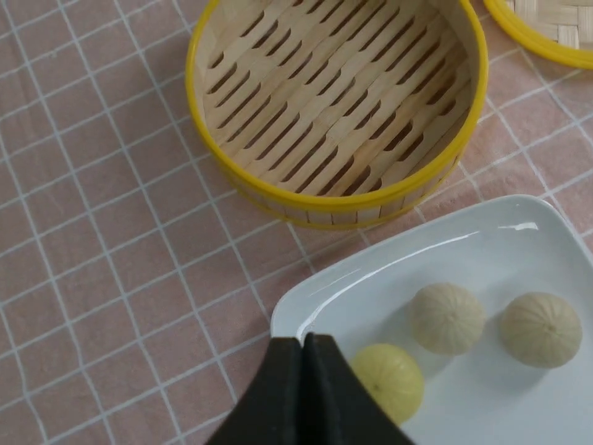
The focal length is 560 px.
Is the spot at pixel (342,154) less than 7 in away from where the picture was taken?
Nope.
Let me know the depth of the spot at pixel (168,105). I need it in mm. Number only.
481
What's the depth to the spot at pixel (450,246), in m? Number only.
0.427
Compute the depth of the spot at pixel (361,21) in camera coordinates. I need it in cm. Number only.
46.2
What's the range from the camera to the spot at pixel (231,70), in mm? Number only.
461
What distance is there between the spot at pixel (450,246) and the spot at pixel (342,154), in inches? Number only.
4.2
